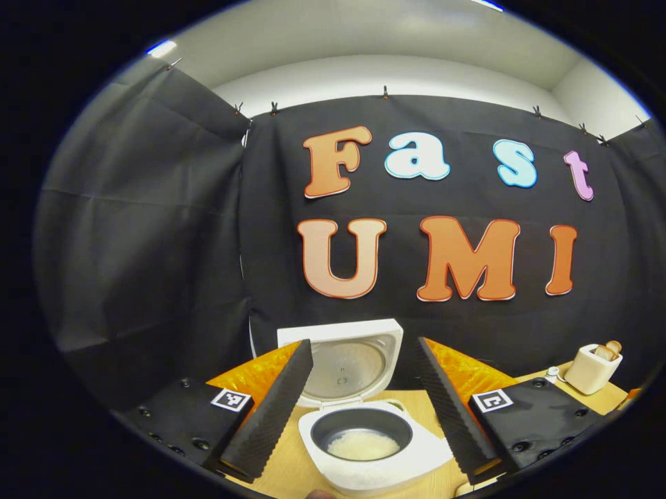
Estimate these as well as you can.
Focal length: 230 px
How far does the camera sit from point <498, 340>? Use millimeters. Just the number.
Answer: 573
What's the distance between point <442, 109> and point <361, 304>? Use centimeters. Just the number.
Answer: 98.1
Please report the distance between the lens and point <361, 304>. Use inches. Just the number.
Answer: 29.9
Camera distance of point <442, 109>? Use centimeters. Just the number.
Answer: 68.5
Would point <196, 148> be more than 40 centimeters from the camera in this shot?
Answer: Yes.
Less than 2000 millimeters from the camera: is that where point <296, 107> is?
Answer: Yes.
